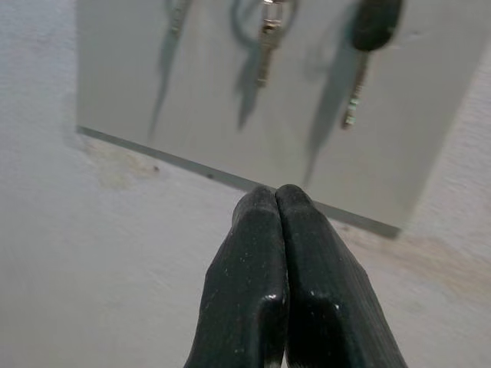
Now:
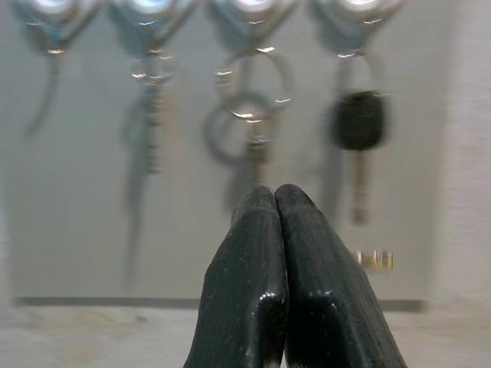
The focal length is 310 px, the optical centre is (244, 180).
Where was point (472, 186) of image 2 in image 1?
out of view
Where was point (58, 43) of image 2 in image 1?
out of view
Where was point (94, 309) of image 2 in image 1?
[126, 151]
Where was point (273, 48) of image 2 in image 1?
out of view
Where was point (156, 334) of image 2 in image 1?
[165, 184]
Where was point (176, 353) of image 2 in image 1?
[177, 204]
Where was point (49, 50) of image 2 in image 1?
out of view
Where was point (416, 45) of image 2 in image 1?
out of view
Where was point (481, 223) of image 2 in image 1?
out of view
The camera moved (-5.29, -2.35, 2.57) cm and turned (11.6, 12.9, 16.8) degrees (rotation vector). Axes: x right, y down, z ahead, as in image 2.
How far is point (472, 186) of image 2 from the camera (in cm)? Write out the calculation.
Same point in image 1: out of view, so can't triangulate
Depth by eye ≈ 18.8 cm
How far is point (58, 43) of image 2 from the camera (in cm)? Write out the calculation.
Same point in image 1: out of view, so can't triangulate
Depth by eye ≈ 17.9 cm
